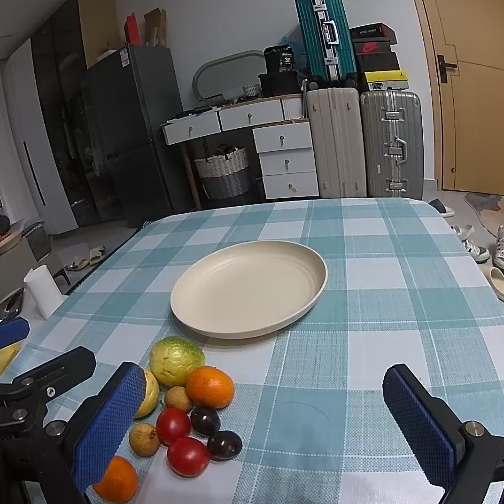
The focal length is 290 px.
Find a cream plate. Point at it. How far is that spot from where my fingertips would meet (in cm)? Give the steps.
Where the fingertips would meet: pixel (267, 367), depth: about 12.9 cm
Cream plate: pixel (246, 290), depth: about 38.0 cm
Forward = object depth - fingertip depth = 38.0 - 12.9 = 25.1 cm
Right of the fingertips: about -2.5 cm
Down from the fingertips: about -3.3 cm
Straight-line distance = sqrt(forward^2 + right^2 + down^2) = sqrt(25.1^2 + (-2.5)^2 + (-3.3)^2) = 25.4 cm
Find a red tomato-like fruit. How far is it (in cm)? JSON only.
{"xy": [186, 453], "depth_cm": 18.1}
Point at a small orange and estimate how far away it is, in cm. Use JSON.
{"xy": [207, 385], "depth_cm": 22.5}
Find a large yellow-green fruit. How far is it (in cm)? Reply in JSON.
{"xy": [174, 358], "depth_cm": 24.6}
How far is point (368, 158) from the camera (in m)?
1.656
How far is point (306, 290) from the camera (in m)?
0.358
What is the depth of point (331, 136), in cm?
163.8
